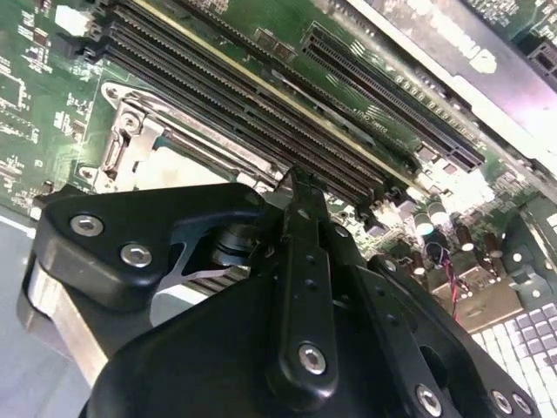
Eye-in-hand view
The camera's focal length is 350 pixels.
> Tell me how far into the scene point column 501, row 107 sits, measured from the camera. Use centimetres. A rough figure will do. Number only.
7
> Distance of point column 166, row 134 from the lens in centimetres? A rough figure will do. Number only.
16
> Please tell me the depth of point column 264, row 383 as seen from the camera. Use centimetres. A rough figure will do. Number only.
6
> Where along the depth axis is point column 385, row 220, counting from the camera in centimetres? A rough figure will do. Number only.
16
> Does the camera see point column 446, row 257 from a shorter distance than point column 344, row 311?
No.
> distance from point column 501, row 107 to point column 124, row 176 in centimetres? A rough figure will do. Number only.
16
